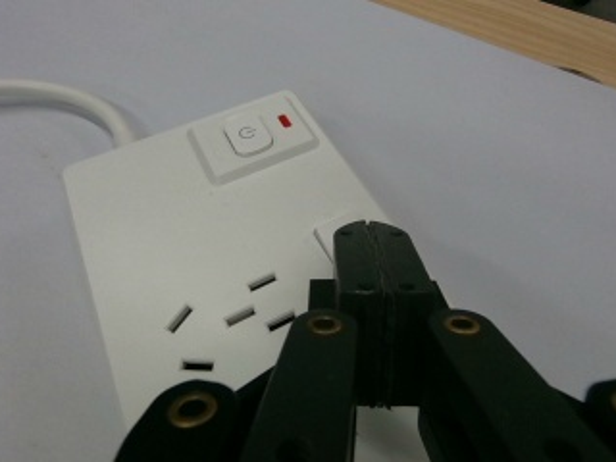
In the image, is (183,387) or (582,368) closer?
(183,387)

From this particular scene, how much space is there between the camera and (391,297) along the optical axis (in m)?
0.076

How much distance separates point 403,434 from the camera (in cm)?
8.5

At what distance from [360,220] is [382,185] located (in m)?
0.049

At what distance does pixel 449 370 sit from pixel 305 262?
62 millimetres

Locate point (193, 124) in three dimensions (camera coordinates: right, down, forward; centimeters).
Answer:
(-4.0, -3.8, 15.0)

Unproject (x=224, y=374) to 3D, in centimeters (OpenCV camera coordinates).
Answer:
(-2.0, 3.5, 10.4)

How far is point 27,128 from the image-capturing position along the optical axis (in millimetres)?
190

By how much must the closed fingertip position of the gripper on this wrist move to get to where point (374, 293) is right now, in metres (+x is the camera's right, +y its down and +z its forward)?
(-0.003, 0.005, -0.035)

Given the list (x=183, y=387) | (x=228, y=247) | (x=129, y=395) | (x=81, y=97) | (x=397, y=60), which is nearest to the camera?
(x=183, y=387)

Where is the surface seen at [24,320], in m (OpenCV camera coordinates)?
(-0.092, 0.029, 0.141)

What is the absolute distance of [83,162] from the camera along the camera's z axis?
0.470 feet

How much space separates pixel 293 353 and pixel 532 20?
283mm

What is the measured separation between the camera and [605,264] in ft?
0.464

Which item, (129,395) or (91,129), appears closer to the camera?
(129,395)

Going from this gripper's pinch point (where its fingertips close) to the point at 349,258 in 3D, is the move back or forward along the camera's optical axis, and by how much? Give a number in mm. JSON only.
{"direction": "back", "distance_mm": 25}

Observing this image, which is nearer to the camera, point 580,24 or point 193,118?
point 193,118

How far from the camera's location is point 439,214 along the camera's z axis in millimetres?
156

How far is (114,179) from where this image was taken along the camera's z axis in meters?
0.139

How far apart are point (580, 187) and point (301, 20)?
163 mm

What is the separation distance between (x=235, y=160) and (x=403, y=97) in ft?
0.311

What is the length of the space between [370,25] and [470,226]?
13.2cm

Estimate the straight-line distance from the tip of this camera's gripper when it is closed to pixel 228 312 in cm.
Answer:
3.9

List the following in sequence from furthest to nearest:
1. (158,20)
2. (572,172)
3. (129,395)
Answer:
(158,20) > (572,172) > (129,395)

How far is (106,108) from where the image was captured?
0.179 metres

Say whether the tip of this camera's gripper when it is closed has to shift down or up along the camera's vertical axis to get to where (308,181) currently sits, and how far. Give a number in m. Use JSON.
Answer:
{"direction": "up", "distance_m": 0.022}

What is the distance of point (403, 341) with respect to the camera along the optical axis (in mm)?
77
